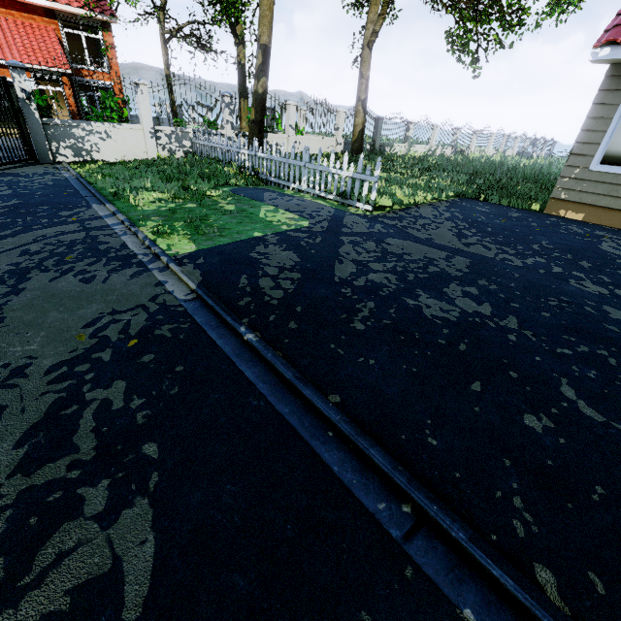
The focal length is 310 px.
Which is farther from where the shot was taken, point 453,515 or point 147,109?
point 147,109

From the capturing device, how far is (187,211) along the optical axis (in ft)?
20.2

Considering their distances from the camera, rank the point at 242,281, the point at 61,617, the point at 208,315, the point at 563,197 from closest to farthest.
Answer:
the point at 61,617, the point at 208,315, the point at 242,281, the point at 563,197

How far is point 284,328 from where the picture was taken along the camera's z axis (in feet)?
9.71

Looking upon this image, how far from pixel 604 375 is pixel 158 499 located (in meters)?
3.39

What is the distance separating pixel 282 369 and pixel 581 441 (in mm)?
2058

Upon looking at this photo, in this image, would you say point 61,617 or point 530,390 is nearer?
point 61,617

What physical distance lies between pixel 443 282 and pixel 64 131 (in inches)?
502

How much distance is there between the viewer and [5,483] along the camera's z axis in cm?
158

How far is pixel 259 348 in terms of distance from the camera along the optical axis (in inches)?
103

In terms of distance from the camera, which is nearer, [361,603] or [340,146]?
[361,603]

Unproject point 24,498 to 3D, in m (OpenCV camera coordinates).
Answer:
(-1.41, 0.92, 1.53)

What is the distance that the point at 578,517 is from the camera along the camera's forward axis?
1.63m

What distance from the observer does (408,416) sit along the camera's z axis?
2.14 m

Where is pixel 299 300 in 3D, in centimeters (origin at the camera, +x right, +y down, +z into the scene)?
(-12, -11, 340)

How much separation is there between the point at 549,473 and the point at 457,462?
0.53 m

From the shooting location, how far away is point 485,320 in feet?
10.5

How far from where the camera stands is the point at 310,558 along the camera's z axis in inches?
55.8

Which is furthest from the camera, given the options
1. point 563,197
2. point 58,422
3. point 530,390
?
point 563,197

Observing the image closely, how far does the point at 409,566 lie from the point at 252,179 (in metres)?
9.96

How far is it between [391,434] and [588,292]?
12.4ft

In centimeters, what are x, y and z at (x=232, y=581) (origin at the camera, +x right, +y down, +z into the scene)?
(-33, 115, 132)

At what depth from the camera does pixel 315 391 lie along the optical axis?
2254 mm
